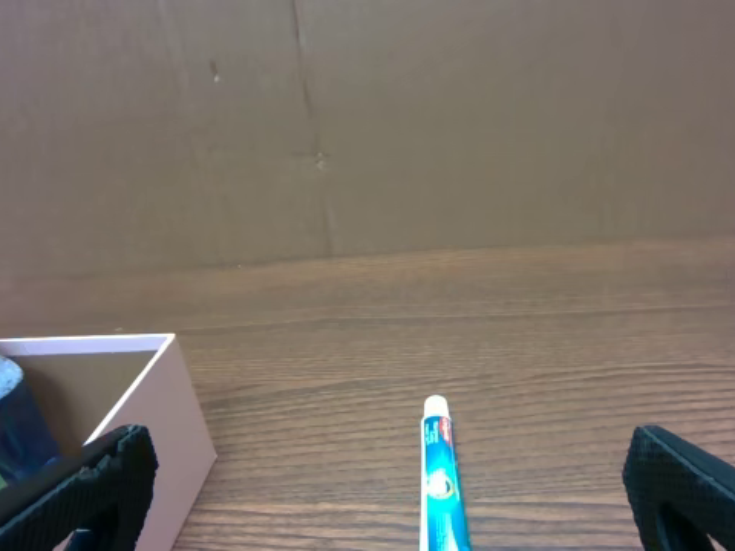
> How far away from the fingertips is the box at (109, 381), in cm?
That's about 29.5 centimetres.
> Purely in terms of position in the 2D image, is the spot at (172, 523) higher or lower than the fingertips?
In the 2D image, the spot at (172, 523) appears lower than the fingertips.
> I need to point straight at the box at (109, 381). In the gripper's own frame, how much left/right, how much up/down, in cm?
Move 18.2 centimetres left and 12.9 centimetres down.
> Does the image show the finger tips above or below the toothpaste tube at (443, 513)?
In the image, the finger tips are above the toothpaste tube at (443, 513).
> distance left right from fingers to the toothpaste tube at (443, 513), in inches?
From here, 1.3 inches right.
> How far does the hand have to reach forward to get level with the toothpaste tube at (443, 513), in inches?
4.8 inches ahead.
